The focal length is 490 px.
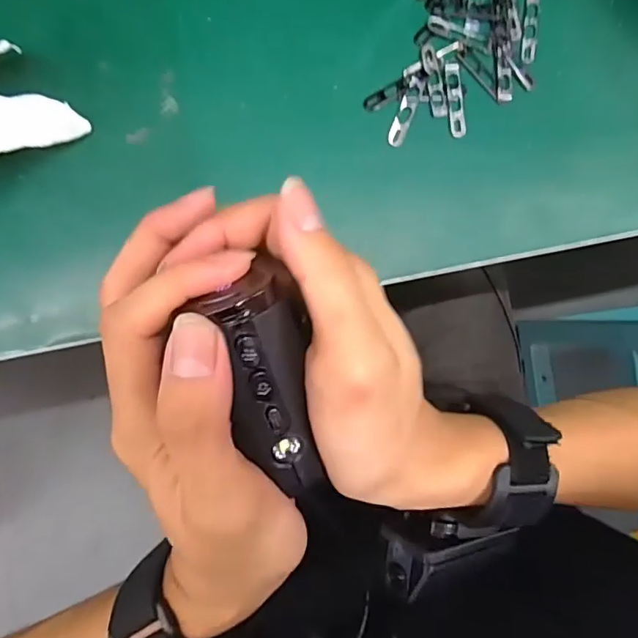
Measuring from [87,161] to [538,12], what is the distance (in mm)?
294

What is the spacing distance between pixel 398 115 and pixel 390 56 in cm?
3.8

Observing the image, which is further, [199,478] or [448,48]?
[448,48]

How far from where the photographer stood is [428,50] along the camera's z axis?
293mm

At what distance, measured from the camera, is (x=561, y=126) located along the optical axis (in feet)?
0.981

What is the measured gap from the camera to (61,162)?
284 millimetres

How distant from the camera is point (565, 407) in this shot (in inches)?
11.47

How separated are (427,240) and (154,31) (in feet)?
0.677

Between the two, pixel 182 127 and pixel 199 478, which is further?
pixel 182 127

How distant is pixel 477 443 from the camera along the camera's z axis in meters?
0.197

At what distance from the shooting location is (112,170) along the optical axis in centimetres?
29.5

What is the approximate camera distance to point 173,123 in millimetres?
294

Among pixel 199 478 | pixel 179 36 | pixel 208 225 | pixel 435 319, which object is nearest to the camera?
pixel 199 478

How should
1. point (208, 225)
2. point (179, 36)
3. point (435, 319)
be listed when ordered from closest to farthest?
point (208, 225)
point (179, 36)
point (435, 319)

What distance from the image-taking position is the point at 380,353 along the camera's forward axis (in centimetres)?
15.9

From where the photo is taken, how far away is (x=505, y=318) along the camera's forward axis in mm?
484

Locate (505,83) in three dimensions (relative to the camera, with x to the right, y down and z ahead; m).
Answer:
(0.117, -0.149, 0.296)

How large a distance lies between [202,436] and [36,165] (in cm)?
21.9

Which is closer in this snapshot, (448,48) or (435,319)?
(448,48)

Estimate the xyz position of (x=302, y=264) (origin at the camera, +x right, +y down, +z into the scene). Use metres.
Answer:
(-0.005, -0.018, 0.159)

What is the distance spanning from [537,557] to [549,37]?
1.016 feet

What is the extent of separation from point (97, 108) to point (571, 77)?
292 mm

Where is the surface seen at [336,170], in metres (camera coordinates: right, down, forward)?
(0.011, -0.092, 0.299)
